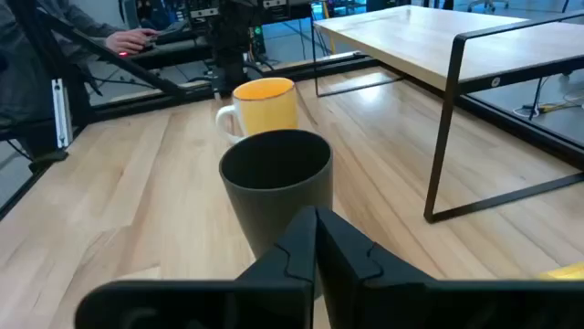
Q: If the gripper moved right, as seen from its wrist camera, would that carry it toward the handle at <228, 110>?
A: no
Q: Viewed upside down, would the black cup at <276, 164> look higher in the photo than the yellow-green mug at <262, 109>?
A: yes
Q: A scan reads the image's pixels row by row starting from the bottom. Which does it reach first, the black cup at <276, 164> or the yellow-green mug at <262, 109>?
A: the black cup
